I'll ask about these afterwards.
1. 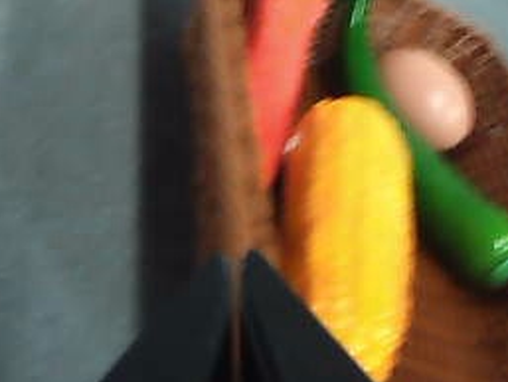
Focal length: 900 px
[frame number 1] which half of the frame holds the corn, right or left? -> right
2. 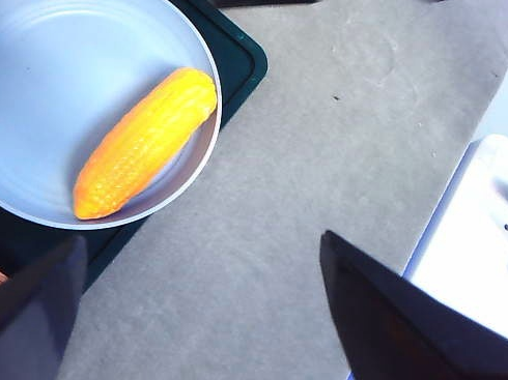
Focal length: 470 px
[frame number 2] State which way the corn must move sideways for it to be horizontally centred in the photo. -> right
